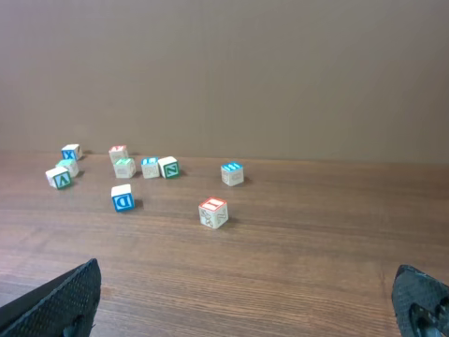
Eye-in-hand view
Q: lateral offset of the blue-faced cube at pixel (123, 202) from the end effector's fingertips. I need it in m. Left 0.20 metres
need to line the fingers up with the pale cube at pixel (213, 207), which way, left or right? Left
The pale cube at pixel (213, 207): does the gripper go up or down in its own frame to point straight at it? Down
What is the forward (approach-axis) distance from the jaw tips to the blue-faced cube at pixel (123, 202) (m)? 0.34 metres
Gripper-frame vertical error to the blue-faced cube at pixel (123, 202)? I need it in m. Down 0.18 metres
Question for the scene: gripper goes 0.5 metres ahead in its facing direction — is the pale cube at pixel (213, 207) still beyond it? No
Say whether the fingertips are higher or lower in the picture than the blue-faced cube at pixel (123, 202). Lower
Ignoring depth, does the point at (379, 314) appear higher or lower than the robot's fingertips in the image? Lower
